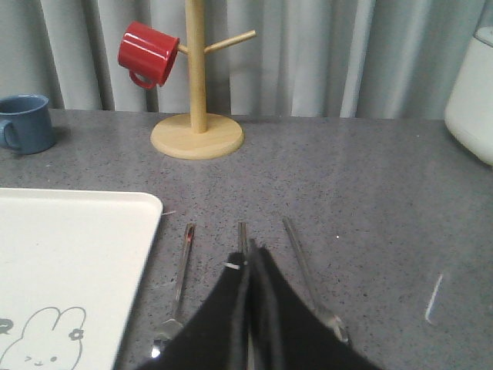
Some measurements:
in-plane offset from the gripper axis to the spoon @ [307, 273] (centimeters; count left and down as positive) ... (-6, 15)
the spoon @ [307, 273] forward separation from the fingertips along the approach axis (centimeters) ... 22
